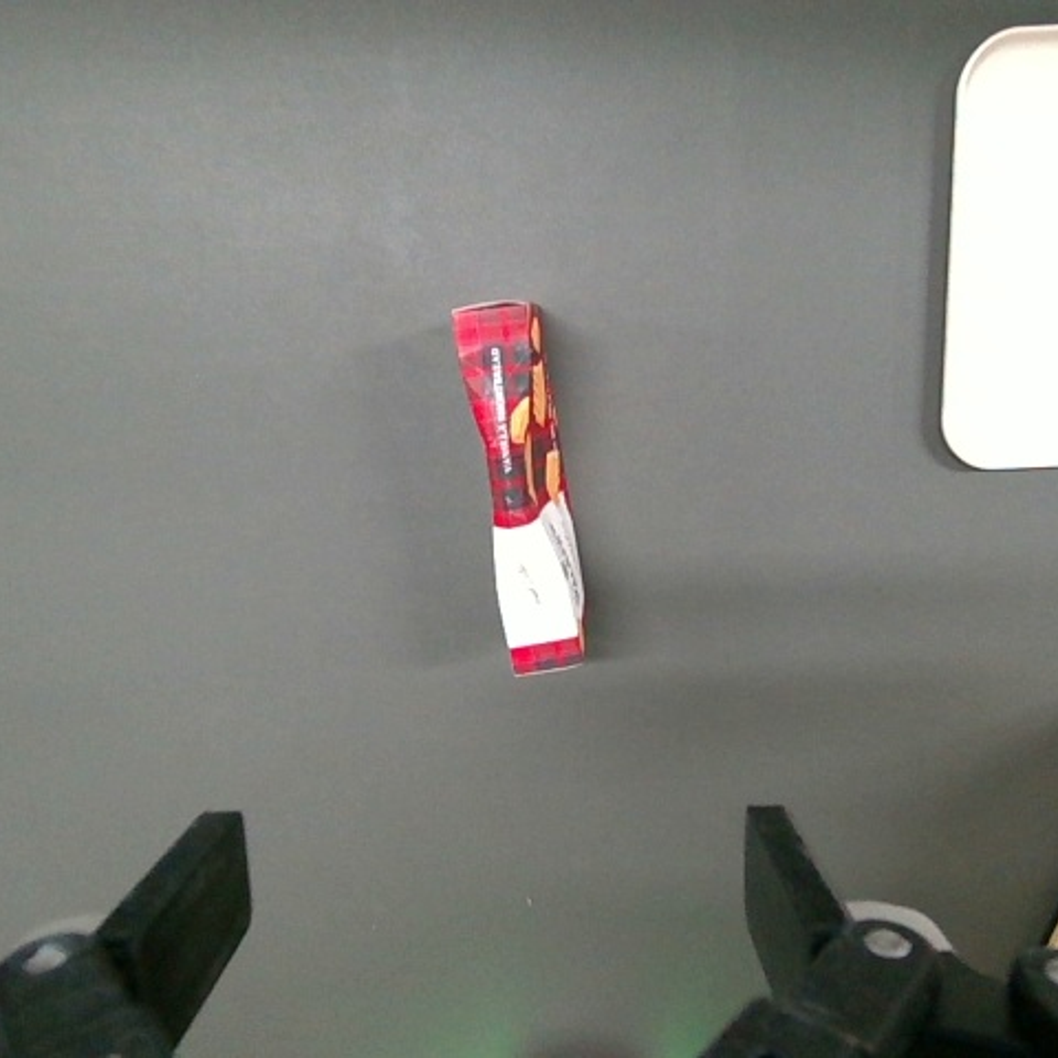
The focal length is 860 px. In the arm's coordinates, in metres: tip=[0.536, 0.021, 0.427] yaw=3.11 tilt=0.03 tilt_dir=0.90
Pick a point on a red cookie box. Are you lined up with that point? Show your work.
Red cookie box: at (525, 497)
Where the gripper would land: (539, 520)
Offset right in the image ≈ -0.007 m
Offset up in the image ≈ 0.014 m
Image right, in the arm's axes = (cos(yaw), sin(yaw)) = (cos(3.11), sin(3.11)) = (-1.000, 0.032)
Image up, in the arm's axes = (-sin(yaw), cos(yaw)) = (-0.032, -1.000)
Move = offset right * image right + offset up * image up = -0.007 * (-1.000, 0.032) + 0.014 * (-0.032, -1.000) = (0.007, -0.014) m
New position = tip + move = (0.536, 0.021) + (0.007, -0.014) = (0.543, 0.007) m
Length of the move = sqrt(0.007^2 + (-0.014)^2) = 0.016 m
Lined up (within 0.02 m)? 0.016 < 0.02, so yes
